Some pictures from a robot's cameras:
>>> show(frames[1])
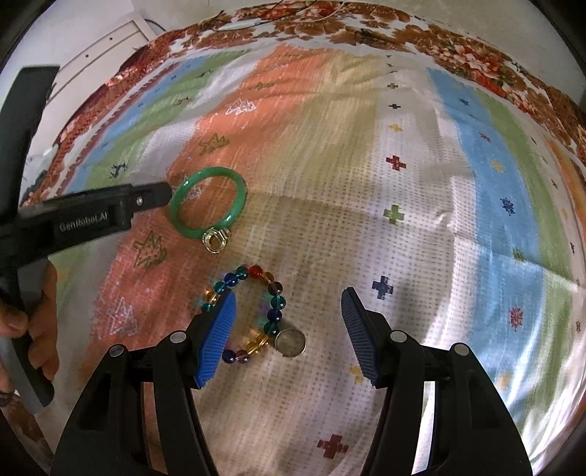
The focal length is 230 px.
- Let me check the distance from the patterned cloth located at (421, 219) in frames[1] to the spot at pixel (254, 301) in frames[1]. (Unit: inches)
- ~5.5 inches
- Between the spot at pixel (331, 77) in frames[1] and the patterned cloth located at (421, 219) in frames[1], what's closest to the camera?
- Closer: the patterned cloth located at (421, 219) in frames[1]
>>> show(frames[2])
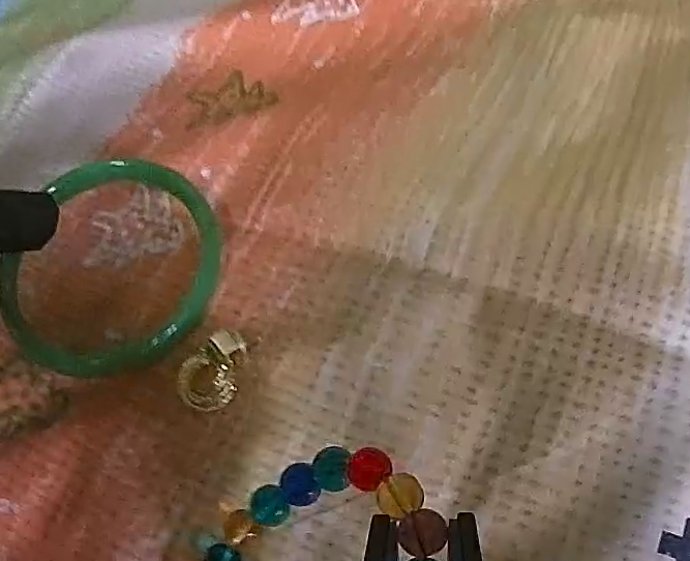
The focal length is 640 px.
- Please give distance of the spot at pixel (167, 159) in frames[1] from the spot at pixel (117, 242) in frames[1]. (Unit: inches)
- It comes to 4.4 inches.
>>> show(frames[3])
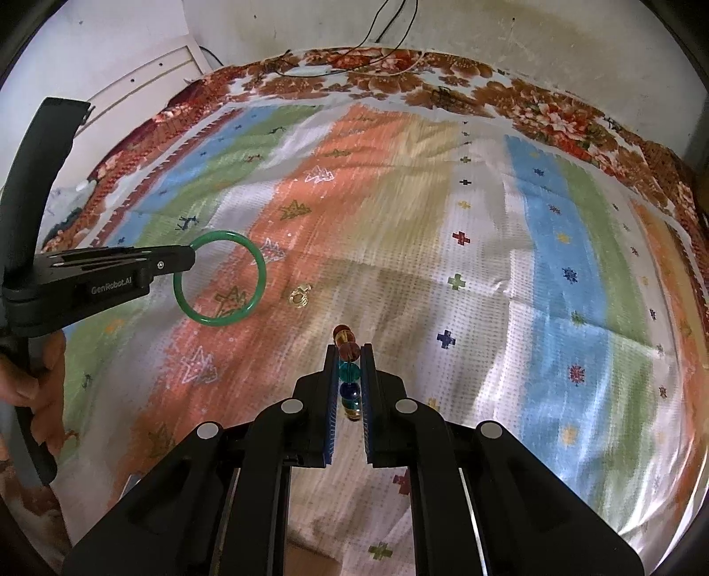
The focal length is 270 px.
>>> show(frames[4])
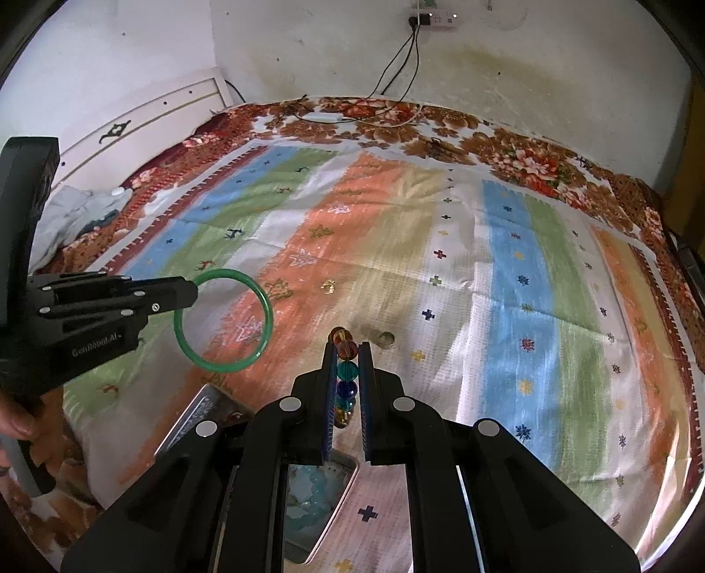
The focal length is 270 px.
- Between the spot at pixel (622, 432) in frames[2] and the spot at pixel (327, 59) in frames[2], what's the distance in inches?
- Straight line: 7.3 inches.
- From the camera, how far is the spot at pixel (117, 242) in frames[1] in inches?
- The spot at pixel (117, 242) in frames[1] sits about 7.2 inches away.
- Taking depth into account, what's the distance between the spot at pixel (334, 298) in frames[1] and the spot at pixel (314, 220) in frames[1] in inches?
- roughly 2.3 inches
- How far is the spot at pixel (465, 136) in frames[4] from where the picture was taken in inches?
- Roughly 28.4 inches.
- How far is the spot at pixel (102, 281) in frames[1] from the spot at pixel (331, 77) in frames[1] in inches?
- Looks like 15.5 inches.
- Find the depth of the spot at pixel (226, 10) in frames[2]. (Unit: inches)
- The depth is 11.3 inches.
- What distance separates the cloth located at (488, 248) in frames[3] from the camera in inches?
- That's 10.2 inches.
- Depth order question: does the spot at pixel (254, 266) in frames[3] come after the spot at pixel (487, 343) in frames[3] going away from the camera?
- Yes
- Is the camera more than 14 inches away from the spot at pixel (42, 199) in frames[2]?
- No
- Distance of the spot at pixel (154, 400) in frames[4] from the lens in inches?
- The camera is 9.1 inches from the spot at pixel (154, 400) in frames[4].
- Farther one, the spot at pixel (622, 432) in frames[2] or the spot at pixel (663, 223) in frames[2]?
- The spot at pixel (663, 223) in frames[2], it's more distant.
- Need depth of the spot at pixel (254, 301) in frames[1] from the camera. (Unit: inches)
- It's roughly 5.9 inches from the lens.
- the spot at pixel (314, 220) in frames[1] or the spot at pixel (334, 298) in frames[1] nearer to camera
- Closer: the spot at pixel (334, 298) in frames[1]
